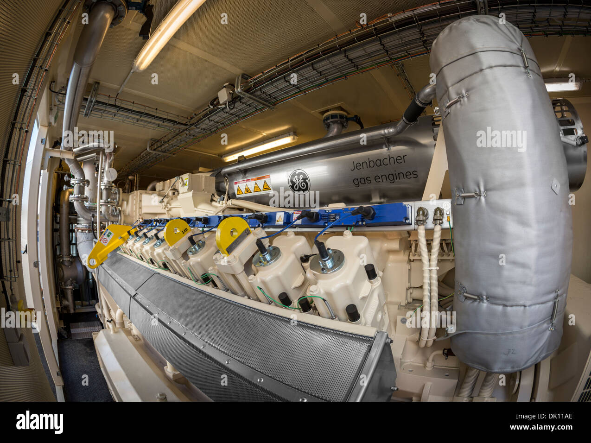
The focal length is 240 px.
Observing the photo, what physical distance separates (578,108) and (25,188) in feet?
20.2

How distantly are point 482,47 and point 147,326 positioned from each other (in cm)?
241

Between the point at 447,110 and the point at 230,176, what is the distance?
2692 millimetres

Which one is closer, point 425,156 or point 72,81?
point 425,156

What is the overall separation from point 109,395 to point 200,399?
2.15m

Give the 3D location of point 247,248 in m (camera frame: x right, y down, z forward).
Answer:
(-0.28, 0.16, 1.39)

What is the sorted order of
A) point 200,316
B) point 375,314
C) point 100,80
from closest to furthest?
point 375,314 < point 200,316 < point 100,80

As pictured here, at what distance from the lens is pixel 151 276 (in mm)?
2239

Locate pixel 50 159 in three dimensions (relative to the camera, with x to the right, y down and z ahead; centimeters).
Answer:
(-356, -90, 346)

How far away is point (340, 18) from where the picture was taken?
6.60ft

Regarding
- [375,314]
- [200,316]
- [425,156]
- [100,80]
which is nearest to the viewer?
[375,314]

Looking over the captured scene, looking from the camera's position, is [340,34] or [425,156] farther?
[340,34]

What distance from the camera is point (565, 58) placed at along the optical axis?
87.0 inches

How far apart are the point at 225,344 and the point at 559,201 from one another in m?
1.49

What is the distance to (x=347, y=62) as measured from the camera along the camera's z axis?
2043 millimetres

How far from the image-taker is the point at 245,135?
436cm

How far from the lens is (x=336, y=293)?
1035mm

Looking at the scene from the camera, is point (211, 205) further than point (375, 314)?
Yes

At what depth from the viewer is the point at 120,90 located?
3.09 meters

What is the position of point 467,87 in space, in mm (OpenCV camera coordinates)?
(665, -519, 930)

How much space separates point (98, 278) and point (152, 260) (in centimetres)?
183

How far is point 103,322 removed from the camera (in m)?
4.08

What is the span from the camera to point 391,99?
3102mm
